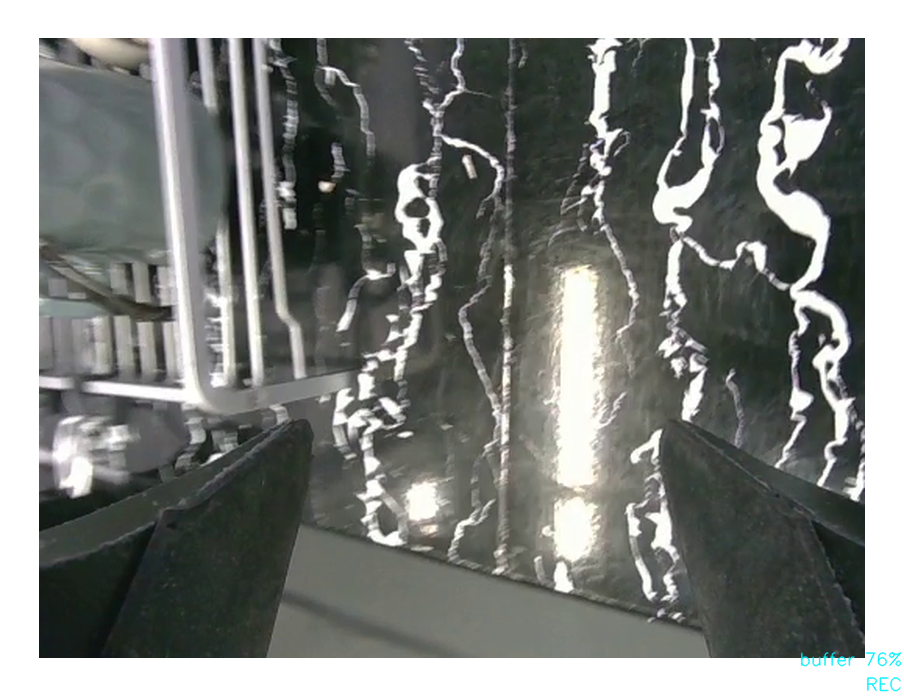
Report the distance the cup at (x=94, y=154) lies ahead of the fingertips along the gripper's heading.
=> about 145 mm
